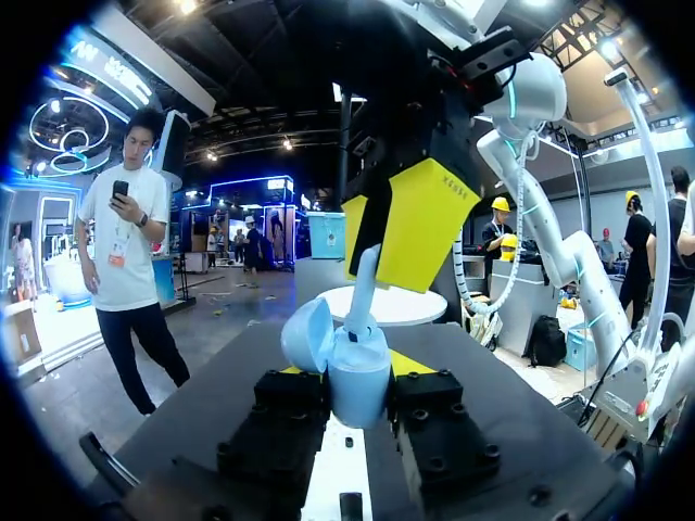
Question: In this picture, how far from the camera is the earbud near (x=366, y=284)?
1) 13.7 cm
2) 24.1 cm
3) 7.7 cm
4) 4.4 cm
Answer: 3

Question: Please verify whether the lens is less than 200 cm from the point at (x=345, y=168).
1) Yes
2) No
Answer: 2

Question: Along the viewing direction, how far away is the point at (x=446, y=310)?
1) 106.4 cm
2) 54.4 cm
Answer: 1

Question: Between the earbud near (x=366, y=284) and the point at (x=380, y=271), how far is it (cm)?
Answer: 1.1 cm.

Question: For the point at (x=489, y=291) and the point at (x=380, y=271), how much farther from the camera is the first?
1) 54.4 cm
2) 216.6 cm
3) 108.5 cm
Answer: 2

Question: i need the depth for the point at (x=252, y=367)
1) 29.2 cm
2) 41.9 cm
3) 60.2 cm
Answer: 2

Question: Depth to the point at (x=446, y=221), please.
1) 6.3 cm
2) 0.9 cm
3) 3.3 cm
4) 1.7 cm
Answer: 1

